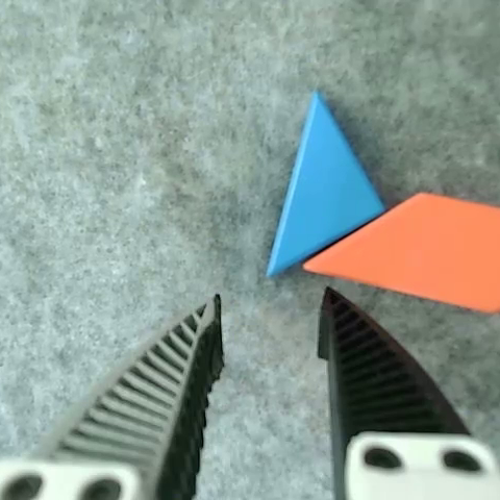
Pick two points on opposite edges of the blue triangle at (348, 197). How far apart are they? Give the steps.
Physical size ≈ 2.4 cm
Edge pixels: (288, 182), (383, 207)
Apparent size = sqrt((383 - 288)^2 + (207 - 182)^2) = 98 px
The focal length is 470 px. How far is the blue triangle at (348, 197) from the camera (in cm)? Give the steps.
Distance = focal length * physical size / apparent size = 470 * 2.4 / 98 = 11.5 cm
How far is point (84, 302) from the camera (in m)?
0.134
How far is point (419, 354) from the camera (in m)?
0.129
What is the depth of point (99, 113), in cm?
12.2
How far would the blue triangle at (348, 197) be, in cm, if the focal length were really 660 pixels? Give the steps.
Distance = focal length * physical size / apparent size = 660 * 2.4 / 98 = 16.2 cm
